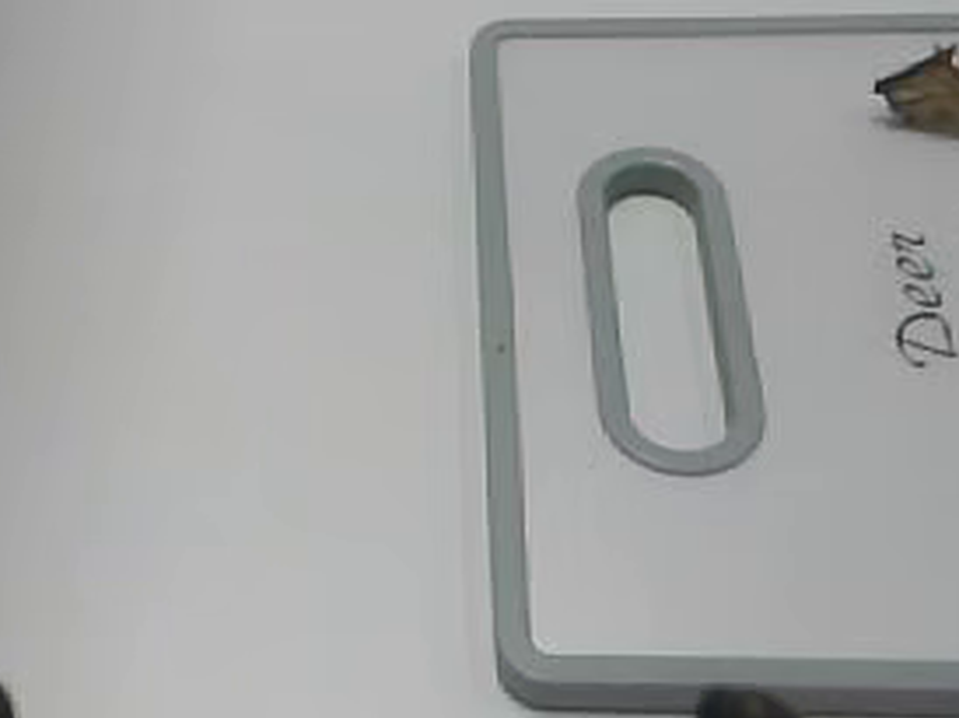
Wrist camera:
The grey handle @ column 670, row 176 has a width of 4.1 centimetres.
